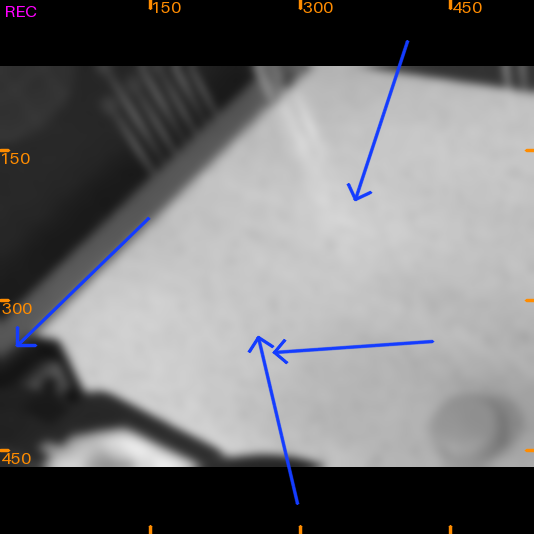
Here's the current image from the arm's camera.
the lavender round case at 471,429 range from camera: 499 mm.
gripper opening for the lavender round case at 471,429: 49 mm.
